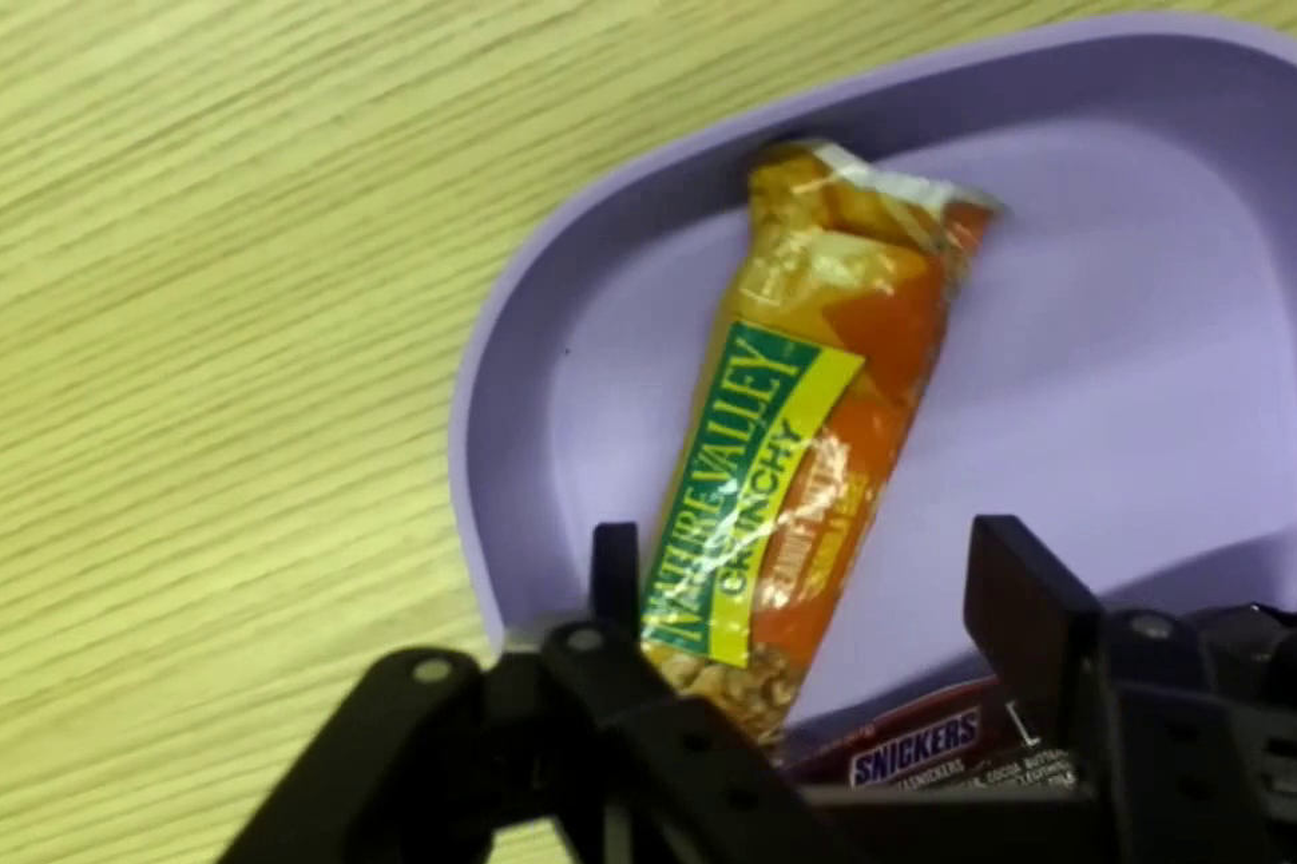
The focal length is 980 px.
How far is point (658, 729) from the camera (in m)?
0.096
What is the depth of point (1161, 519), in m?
0.211
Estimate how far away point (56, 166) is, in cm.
20.0
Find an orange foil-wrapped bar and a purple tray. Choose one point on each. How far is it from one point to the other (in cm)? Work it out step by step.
Orange foil-wrapped bar: at (865, 236), depth ≈ 17.8 cm
Purple tray: at (1198, 396), depth ≈ 20.3 cm
Offset across the image ≈ 8.0 cm
Depth offset = 20.3 - 17.8 = 2.5 cm
Total distance = sqrt(offset across the image^2 + depth offset^2) = sqrt(8.0^2 + 2.5^2) = 8.4 cm
